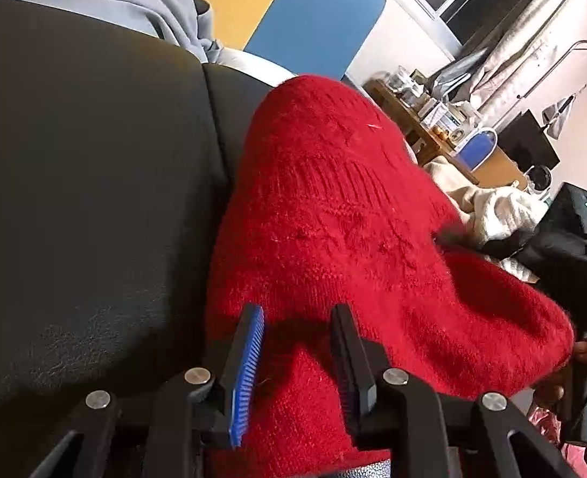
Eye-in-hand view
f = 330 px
closer: the spot at pixel x=225, y=97 or the spot at pixel x=477, y=369	The spot at pixel x=477, y=369
the spot at pixel x=104, y=318 distance from lens	13.7 cm
distance camera to the spot at pixel x=31, y=150	15.6 cm
distance from the spot at pixel x=61, y=281 to the spot at pixel x=477, y=369	20.9 cm
the spot at pixel x=154, y=148 z-depth	23.2 cm
the spot at pixel x=61, y=281 or the spot at pixel x=318, y=163 farther away	The spot at pixel x=318, y=163
line length the spot at pixel x=104, y=318 to the spot at pixel x=31, y=150	12.1 cm
range the spot at pixel x=318, y=163 to the spot at pixel x=225, y=97	24.2 cm
